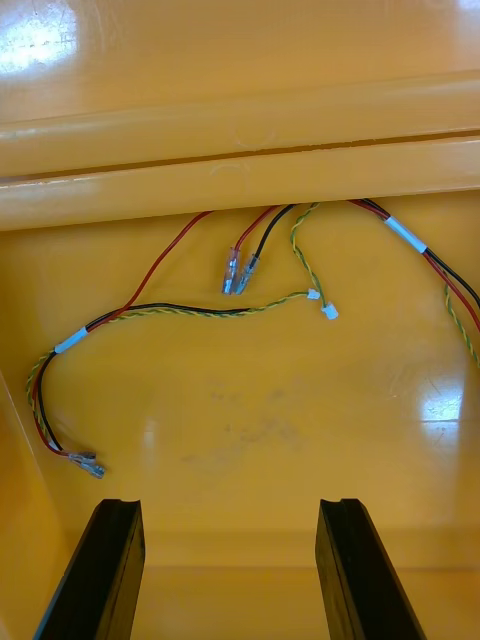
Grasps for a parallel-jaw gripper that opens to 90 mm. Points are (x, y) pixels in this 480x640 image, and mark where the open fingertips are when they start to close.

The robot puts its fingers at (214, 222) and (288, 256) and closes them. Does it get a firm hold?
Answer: Yes

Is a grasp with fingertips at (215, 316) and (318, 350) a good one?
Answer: No

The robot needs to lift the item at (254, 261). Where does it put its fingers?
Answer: [[187, 236], [299, 277]]

